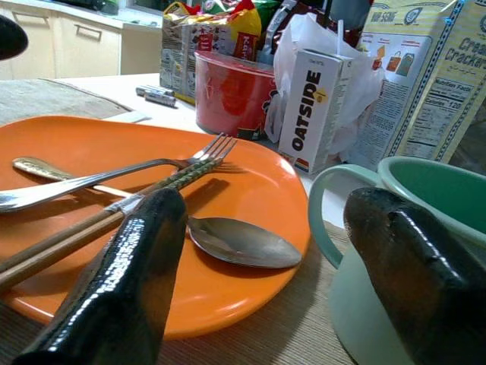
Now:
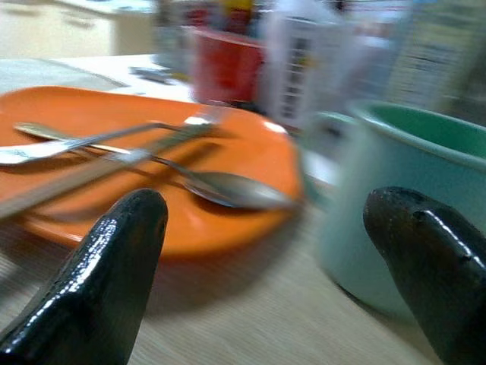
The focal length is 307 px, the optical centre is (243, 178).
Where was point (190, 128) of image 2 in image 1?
[196, 165]
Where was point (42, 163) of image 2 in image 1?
[41, 208]
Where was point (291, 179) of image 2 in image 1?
[303, 227]
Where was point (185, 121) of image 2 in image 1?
[191, 155]
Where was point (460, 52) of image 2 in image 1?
[478, 90]
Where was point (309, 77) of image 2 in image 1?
[321, 111]
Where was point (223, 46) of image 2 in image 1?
[232, 74]
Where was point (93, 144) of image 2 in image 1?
[95, 185]
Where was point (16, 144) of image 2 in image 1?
[13, 186]
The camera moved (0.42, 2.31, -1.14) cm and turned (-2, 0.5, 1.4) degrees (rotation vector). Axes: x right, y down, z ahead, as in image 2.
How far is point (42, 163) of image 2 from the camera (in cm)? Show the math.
Same point in image 1: (41, 208)
Lens distortion: small
Without the rotation = (41, 208) rotated by (2, -0.5, -1.4) degrees = (38, 202)
Shift in y = 202 - 163 = 39 px
Pixels from centre = 202 - 178 = 24 px
Depth = (focal length * move down - pixels from centre * move ahead) / shift = (307 * 2.31 - 24 * (-1.14)) / 39 = (709.17 - (-27.36)) / 39 = 736.53 / 39 = 18.9 cm
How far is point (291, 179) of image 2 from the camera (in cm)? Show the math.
Same point in image 1: (303, 227)
Lens distortion: small
Without the rotation = (303, 227) rotated by (2, -0.5, -1.4) degrees = (301, 215)
Shift in y = 215 - 179 = 36 px
Pixels from centre = 215 - 178 = 37 px
Depth = (focal length * move down - pixels from centre * move ahead) / shift = (307 * 2.31 - 37 * (-1.14)) / 36 = (709.17 - (-42.18)) / 36 = 751.35 / 36 = 20.9 cm
